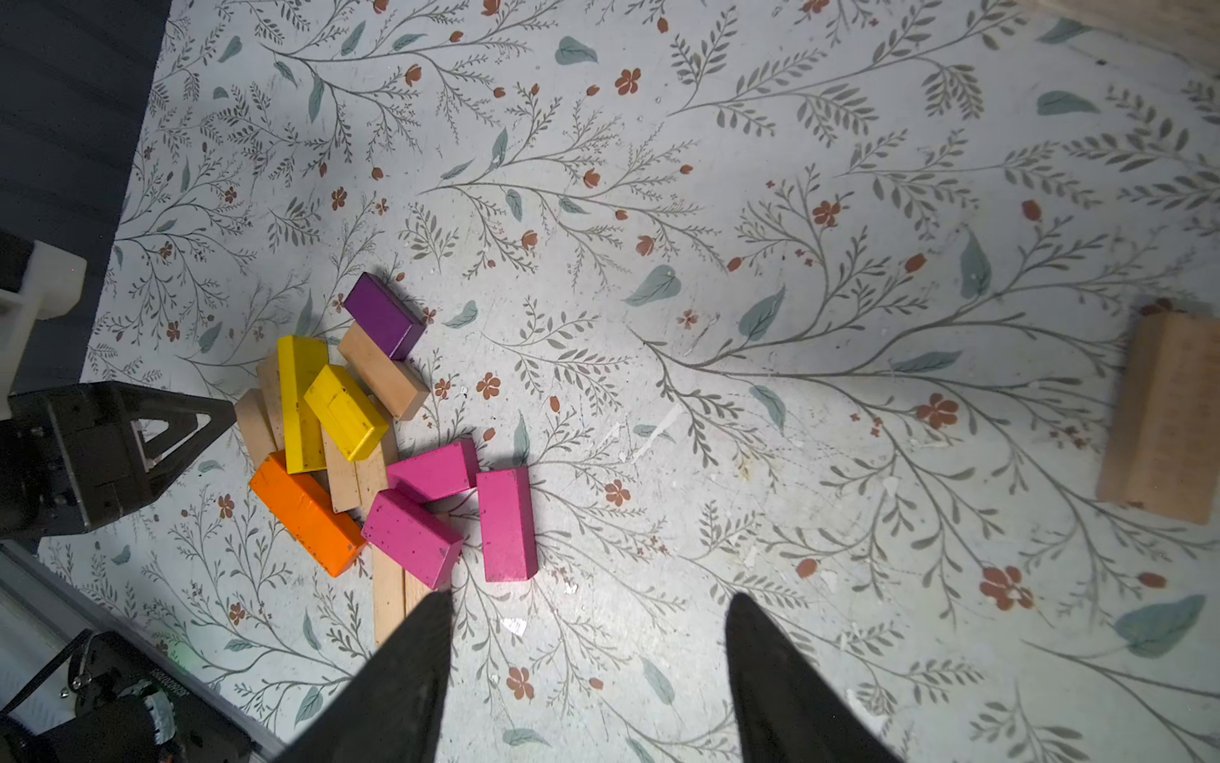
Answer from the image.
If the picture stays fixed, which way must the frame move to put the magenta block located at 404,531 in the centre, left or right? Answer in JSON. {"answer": "left"}
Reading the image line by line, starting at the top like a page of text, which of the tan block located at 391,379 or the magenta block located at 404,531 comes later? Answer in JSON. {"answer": "the magenta block"}
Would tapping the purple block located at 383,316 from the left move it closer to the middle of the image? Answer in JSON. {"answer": "yes"}
